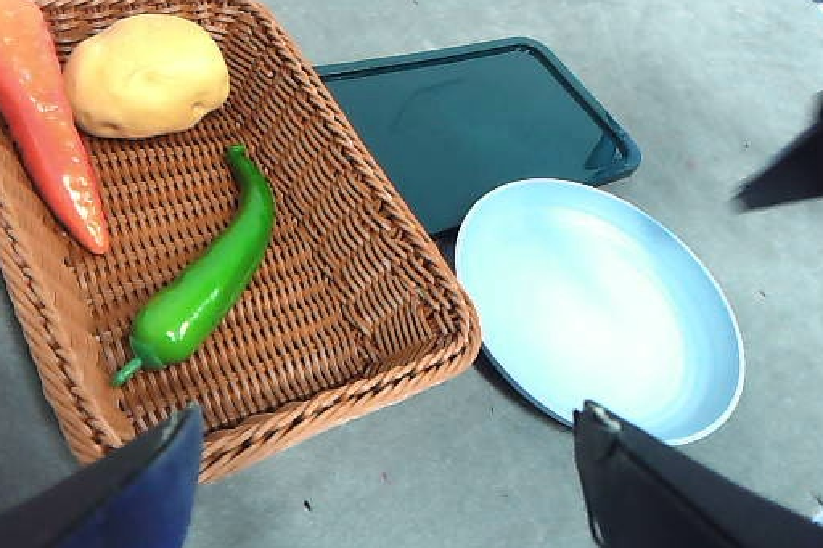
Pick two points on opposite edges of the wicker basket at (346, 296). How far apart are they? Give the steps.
True size: about 20.0 cm
Opposite edges: (3, 275), (350, 125)
Size in pixels = sqrt((350 - 3)^2 + (275 - 125)^2) = 378 px
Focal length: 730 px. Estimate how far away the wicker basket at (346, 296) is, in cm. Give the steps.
Distance = focal length * true size / size in pixels = 730 * 20.0 / 378 = 38.6 cm
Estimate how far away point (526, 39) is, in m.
0.644
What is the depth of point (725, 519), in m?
0.088
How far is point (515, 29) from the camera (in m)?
0.663
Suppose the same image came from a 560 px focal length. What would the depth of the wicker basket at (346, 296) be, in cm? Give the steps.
Distance = focal length * true size / size in pixels = 560 * 20.0 / 378 = 29.6 cm
